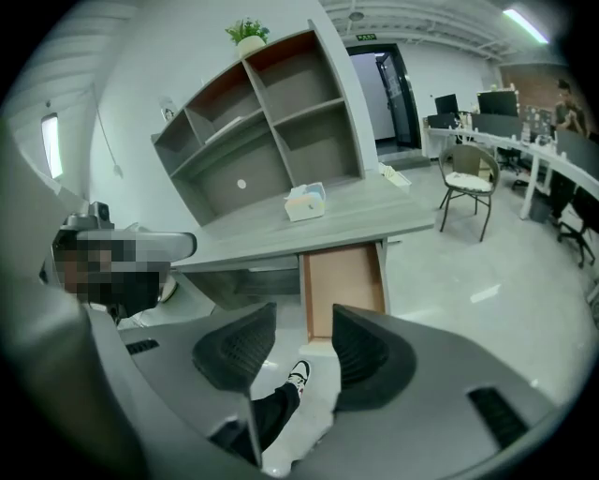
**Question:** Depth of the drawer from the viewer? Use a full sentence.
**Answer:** The depth at the drawer is 33.1 cm.

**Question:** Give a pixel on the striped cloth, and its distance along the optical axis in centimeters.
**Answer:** I don't see the striped cloth anywhere in the frame.

